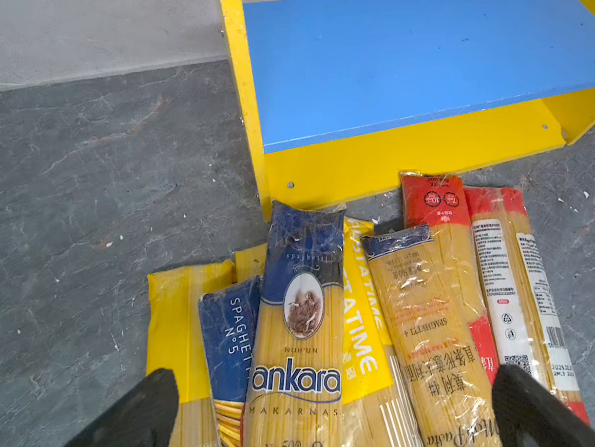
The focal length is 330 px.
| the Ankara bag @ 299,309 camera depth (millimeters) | 305 |
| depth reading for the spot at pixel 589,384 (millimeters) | 343 |
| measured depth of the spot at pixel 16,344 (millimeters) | 376 |
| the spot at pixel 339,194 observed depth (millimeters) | 435 |
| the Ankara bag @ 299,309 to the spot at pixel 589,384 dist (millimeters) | 344 |
